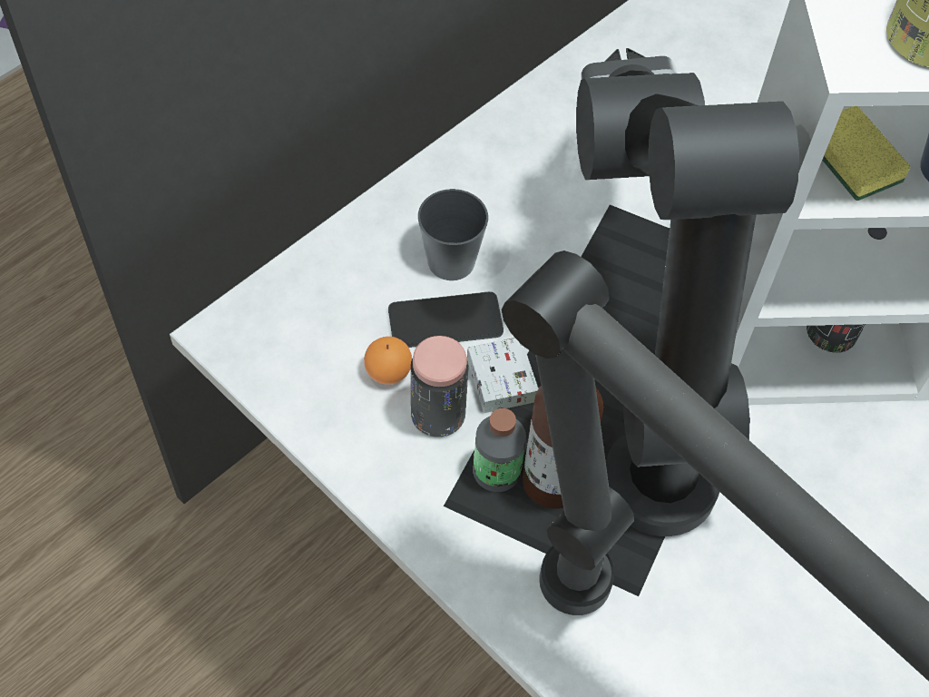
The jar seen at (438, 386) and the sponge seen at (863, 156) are 0.53 m apart.
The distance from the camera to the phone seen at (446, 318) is 1.69 m.
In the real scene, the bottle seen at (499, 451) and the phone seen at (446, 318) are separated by 0.26 m, point to point.
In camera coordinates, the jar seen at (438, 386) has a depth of 1.50 m.
